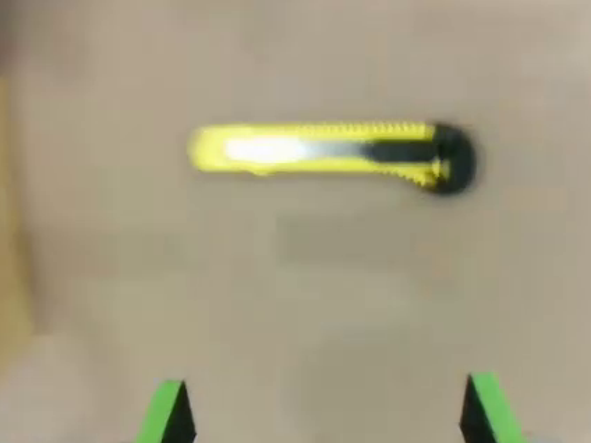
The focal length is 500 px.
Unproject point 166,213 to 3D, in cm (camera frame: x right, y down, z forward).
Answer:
(-7.3, -0.5, 27.8)

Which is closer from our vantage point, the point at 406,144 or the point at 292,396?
the point at 406,144

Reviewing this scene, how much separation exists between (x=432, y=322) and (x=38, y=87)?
27.1 centimetres

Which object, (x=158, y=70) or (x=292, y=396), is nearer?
(x=158, y=70)

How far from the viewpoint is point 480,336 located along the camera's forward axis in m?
0.279

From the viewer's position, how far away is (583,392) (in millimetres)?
283

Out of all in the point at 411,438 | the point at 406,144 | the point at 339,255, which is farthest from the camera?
the point at 411,438

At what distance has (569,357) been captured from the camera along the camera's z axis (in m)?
0.277

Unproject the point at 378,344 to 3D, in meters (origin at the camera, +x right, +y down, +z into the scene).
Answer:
(0.048, 0.072, 0.286)

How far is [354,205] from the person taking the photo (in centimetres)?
26.6

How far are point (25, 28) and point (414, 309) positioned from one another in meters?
0.285

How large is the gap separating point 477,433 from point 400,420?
197 mm

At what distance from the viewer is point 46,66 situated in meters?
0.264

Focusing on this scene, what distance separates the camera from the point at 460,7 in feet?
0.765

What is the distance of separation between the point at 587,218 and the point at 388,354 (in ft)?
0.465

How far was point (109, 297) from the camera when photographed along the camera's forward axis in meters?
0.297

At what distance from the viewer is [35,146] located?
27.7 centimetres

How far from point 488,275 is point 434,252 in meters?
0.035

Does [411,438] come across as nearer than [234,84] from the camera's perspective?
No

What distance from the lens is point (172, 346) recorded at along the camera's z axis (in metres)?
0.301

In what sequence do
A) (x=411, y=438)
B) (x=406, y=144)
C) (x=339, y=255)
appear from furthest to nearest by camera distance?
(x=411, y=438), (x=339, y=255), (x=406, y=144)

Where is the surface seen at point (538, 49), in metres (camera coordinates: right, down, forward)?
(0.126, -0.092, 0.233)

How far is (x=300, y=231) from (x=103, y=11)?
16.7 cm
